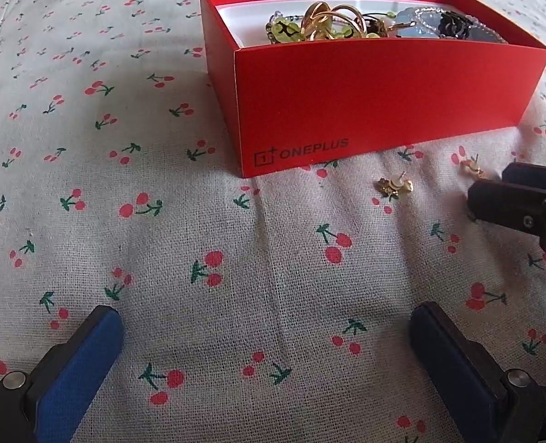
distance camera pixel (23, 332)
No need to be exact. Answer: 4 inches.
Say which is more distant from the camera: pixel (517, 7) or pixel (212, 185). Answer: Pixel (517, 7).
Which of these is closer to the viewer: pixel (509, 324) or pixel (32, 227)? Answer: Pixel (509, 324).
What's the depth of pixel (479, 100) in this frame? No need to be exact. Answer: 5 inches.
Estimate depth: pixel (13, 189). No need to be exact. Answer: 5 inches.
